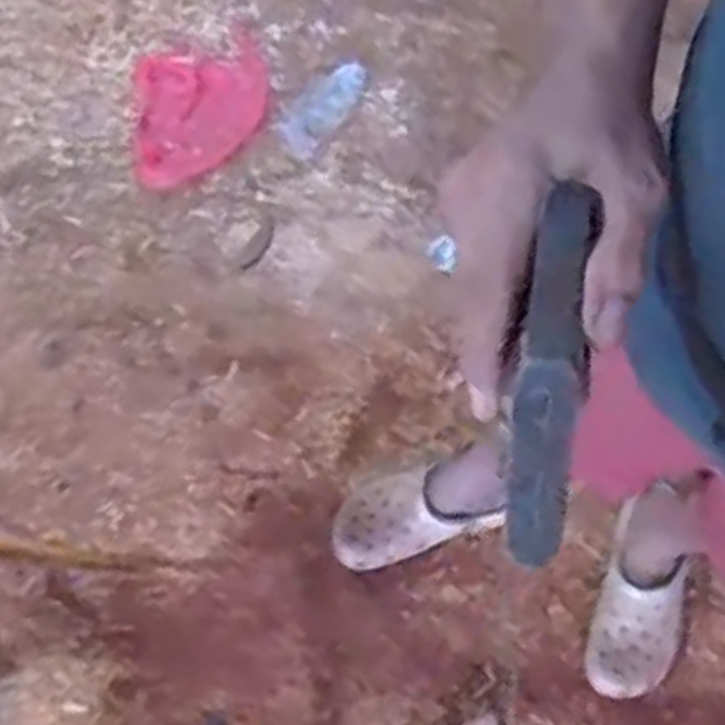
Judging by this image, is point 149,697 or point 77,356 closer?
point 149,697

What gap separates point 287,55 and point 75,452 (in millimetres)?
726

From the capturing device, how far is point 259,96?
1.659 m

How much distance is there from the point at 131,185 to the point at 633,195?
1343 mm

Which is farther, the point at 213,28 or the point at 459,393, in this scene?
the point at 213,28

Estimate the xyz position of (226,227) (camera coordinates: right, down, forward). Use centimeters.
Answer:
(-21.1, -20.9, 157.5)

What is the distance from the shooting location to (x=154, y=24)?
1702 millimetres

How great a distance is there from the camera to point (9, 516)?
4.618 feet

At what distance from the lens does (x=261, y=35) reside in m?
1.675

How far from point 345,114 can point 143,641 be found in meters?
0.854

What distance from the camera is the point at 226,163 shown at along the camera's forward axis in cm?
163.4

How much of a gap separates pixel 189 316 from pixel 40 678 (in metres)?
0.532

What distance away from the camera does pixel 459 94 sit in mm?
1619

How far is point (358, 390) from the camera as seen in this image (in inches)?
57.73

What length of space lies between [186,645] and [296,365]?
0.417m

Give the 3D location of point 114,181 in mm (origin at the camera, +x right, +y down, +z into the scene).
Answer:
(-395, -288, 1627)

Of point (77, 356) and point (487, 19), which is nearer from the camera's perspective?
point (77, 356)

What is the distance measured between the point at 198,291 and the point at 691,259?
1187 millimetres

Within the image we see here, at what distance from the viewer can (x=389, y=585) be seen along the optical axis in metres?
1.357

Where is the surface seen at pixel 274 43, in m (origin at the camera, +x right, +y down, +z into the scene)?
(-0.144, -0.522, 1.668)

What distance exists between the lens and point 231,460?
1430mm

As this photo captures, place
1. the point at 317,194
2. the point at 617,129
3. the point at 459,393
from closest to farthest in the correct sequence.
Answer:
the point at 617,129 < the point at 459,393 < the point at 317,194

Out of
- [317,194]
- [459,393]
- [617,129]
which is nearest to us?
[617,129]
